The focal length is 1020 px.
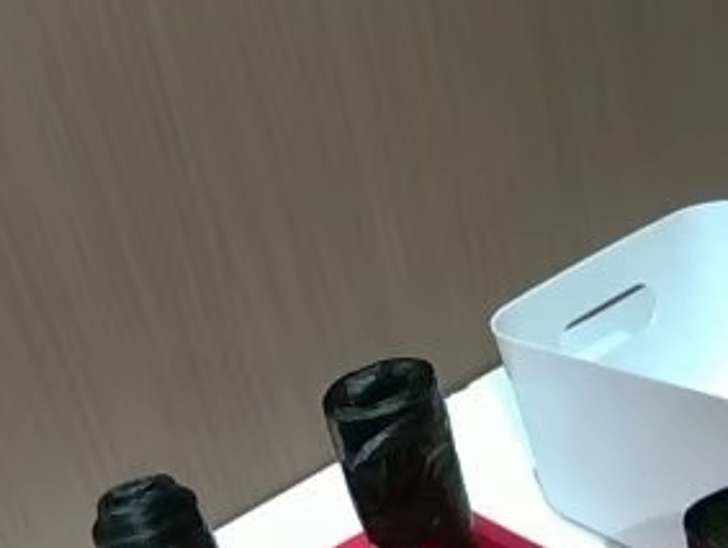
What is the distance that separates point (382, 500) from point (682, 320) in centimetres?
31.2

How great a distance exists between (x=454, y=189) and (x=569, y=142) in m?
0.11

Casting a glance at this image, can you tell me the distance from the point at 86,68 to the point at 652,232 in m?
0.34

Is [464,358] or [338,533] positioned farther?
[464,358]

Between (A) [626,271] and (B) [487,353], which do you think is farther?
(B) [487,353]

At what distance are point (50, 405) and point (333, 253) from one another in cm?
20.9

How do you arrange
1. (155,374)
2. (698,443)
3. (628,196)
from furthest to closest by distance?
(628,196), (155,374), (698,443)

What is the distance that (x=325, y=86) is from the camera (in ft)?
2.11

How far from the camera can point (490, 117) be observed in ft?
2.38

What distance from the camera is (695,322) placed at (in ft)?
2.14

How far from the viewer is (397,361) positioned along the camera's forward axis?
0.41m

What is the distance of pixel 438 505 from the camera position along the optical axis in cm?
41.4

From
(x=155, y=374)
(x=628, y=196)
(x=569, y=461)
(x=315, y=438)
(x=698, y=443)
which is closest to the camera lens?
(x=698, y=443)

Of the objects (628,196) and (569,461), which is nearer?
(569,461)

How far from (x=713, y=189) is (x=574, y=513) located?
406mm

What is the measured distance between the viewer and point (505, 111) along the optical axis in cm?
73.4

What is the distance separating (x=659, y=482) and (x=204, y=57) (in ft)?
1.09

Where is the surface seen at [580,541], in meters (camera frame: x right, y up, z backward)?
(0.113, -0.143, -0.562)

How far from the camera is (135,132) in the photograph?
570 mm

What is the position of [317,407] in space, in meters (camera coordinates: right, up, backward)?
(-0.032, -0.089, -0.679)

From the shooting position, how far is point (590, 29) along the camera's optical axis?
0.77m

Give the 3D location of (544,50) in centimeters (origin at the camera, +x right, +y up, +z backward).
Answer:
(12.3, 15.7, -74.5)

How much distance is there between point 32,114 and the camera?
0.53 meters
